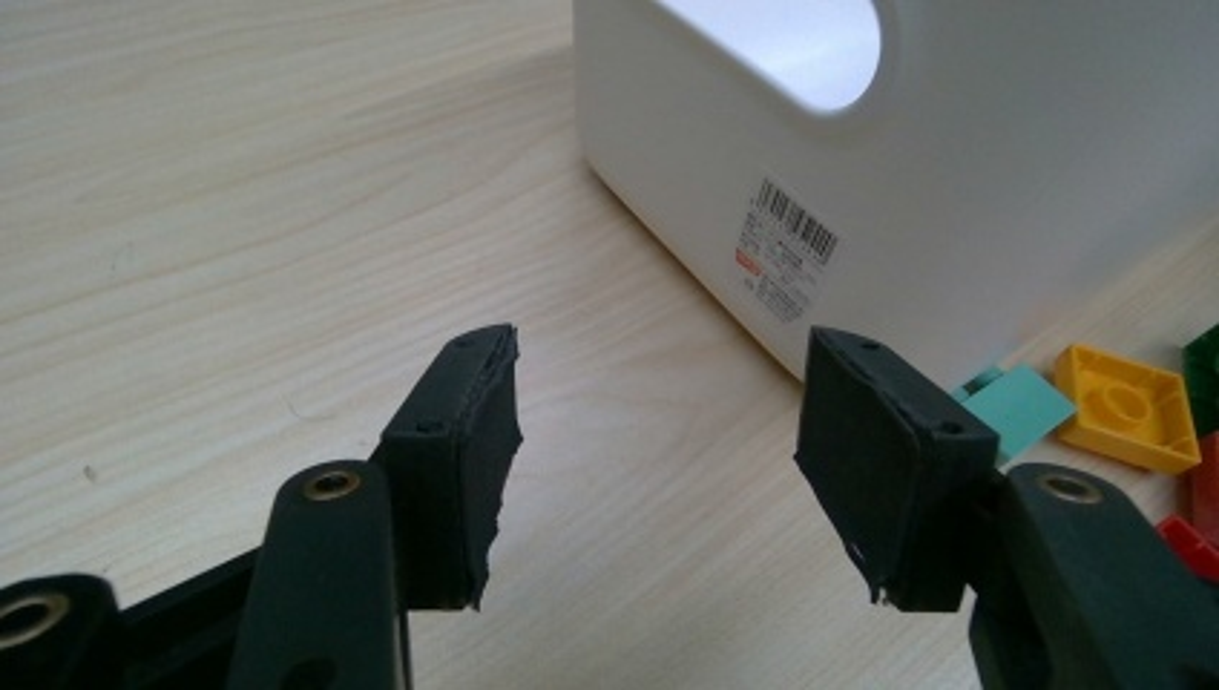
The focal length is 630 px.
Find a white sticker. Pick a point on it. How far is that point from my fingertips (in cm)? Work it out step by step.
Where the fingertips would meet: at (662, 386), depth ≈ 11.4 cm
White sticker: at (786, 245), depth ≈ 15.6 cm
Forward = object depth − fingertip depth = 15.6 − 11.4 = 4.2 cm
Right of the fingertips ≈ 3.5 cm
Down from the fingertips ≈ -3.2 cm
Total distance = √(forward² + right² + down²) = √(4.2² + 3.5² + (-3.2)²) = 6.3 cm
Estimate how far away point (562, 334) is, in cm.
20.1
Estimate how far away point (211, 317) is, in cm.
19.7
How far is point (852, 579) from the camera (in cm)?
16.0
